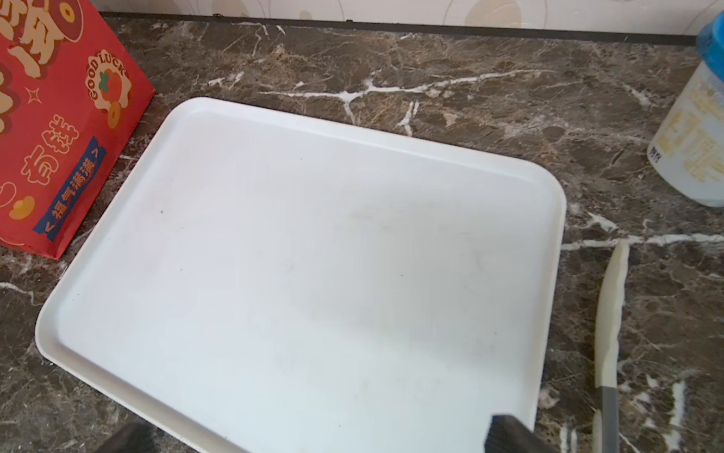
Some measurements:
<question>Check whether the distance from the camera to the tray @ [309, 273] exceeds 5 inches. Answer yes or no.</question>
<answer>yes</answer>
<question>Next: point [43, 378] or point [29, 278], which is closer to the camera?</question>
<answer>Point [43, 378] sits closer.</answer>
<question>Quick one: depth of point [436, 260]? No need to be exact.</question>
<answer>The camera is 11 inches from point [436, 260].</answer>
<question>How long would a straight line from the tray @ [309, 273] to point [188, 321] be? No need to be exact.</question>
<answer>I'd say 4 inches.</answer>
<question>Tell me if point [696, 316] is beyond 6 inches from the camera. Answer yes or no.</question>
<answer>yes</answer>
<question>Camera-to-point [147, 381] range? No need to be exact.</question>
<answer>10 inches or so.</answer>
